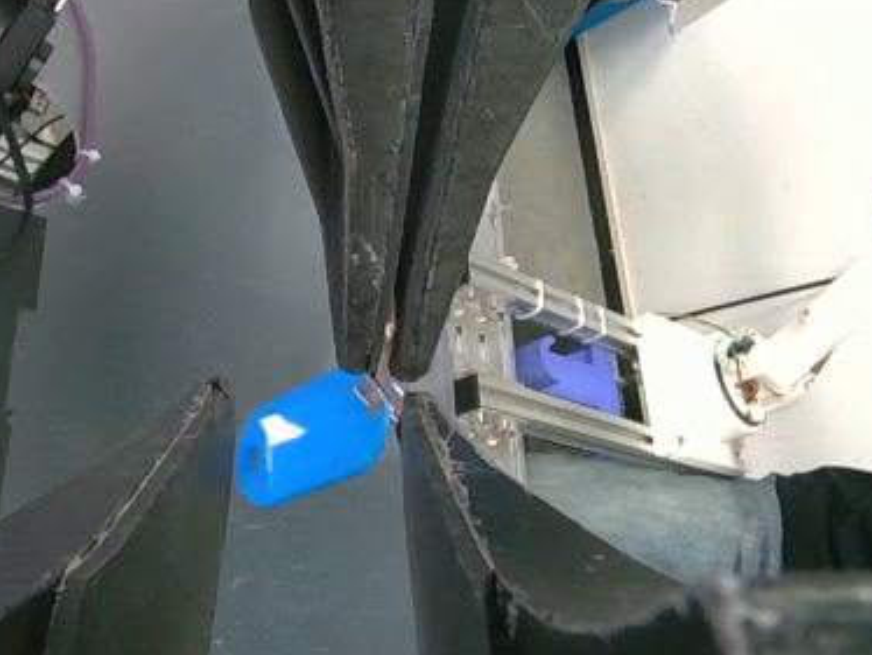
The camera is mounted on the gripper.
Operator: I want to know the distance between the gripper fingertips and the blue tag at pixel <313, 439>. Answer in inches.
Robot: 1.2 inches
